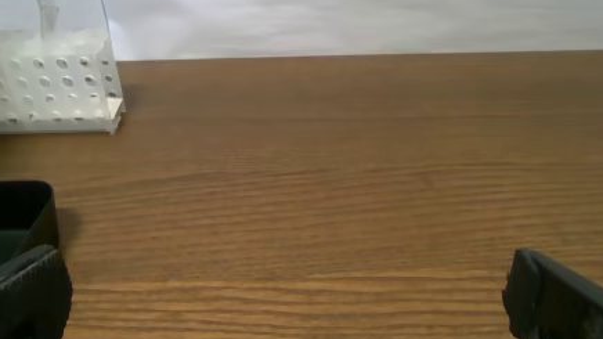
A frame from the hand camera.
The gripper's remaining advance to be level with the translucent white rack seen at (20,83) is 337 mm.
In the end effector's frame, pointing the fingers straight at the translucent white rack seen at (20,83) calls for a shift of 268 mm to the left and 91 mm down.
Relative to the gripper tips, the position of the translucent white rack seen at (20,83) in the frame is higher.
